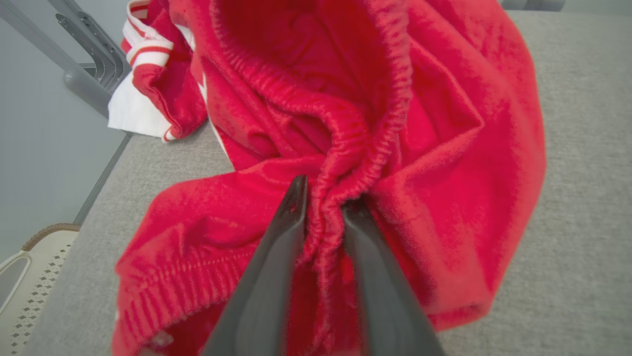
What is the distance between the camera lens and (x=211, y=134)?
157mm

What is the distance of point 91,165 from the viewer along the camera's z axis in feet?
1.572

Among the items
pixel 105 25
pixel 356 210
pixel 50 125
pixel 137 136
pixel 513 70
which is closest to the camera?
pixel 356 210

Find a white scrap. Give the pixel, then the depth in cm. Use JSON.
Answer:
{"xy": [131, 113], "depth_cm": 19.0}

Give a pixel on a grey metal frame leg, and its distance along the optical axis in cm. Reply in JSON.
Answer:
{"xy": [84, 79], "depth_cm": 43.6}

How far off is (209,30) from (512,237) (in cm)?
14.9

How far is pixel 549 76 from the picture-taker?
0.452 ft

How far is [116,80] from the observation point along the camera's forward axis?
68.2 centimetres

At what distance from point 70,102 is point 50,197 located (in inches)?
7.02

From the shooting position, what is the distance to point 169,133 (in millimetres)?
155

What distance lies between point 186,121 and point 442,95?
0.144 meters

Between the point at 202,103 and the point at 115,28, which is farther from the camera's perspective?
the point at 115,28

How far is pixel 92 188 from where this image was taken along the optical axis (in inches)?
19.17

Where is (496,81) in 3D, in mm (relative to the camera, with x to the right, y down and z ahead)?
(71, -35, 93)

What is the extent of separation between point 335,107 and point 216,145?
0.092 meters

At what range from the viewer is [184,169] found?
0.149 metres

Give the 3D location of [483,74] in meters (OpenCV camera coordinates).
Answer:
(0.066, -0.038, 0.093)

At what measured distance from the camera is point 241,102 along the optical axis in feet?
0.370

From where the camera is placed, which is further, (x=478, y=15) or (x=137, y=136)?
(x=137, y=136)
